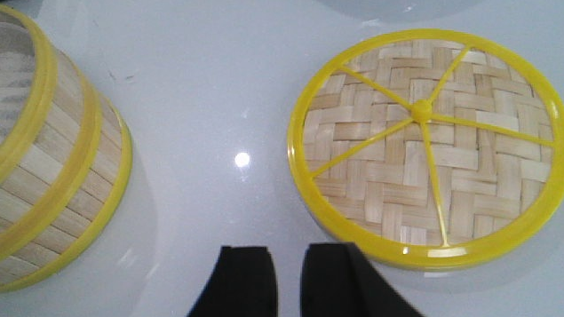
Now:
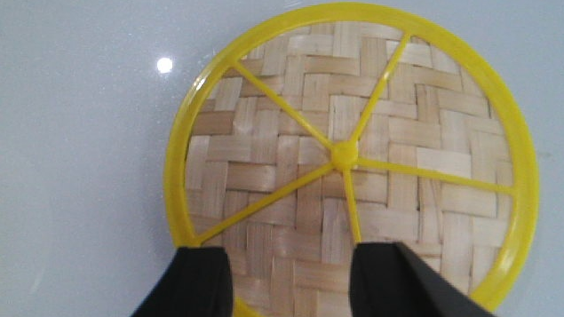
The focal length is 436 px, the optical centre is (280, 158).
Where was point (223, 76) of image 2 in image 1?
[331, 74]
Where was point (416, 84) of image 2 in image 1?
[474, 74]
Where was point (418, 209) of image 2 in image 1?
[478, 149]
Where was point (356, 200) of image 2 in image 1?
[430, 141]
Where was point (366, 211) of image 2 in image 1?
[438, 149]
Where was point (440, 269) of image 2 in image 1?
[496, 192]
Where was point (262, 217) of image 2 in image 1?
[359, 155]
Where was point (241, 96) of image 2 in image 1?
[344, 84]
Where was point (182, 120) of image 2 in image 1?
[302, 101]
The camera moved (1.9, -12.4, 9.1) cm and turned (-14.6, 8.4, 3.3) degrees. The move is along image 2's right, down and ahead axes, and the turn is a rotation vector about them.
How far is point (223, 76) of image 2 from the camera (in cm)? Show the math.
Match in image 1: (331, 74)
Lens distortion: small
Corrected for the turn = (331, 74) rotated by (14.6, -8.4, -3.3) degrees = (259, -50)
Shift in y = -50 - 76 = -126 px
Pixels from centre = -50 - 158 = -208 px
Depth = (focal length * move down - pixels from centre * move ahead) / shift = (436 * (-12.4) - (-208) * 9.1) / (-126) = (-5406.4 - (-1892.8)) / (-126) = -3513.6 / (-126) = 27.9 cm
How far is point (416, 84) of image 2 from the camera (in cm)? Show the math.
Match in image 1: (474, 74)
Lens distortion: small
Corrected for the turn = (474, 74) rotated by (14.6, -8.4, -3.3) degrees = (406, -52)
Shift in y = -52 - 84 = -136 px
Pixels from centre = -52 - 158 = -210 px
Depth = (focal length * move down - pixels from centre * move ahead) / shift = (436 * (-12.4) - (-210) * 9.1) / (-136) = (-5406.4 - (-1911)) / (-136) = -3495.4 / (-136) = 25.7 cm
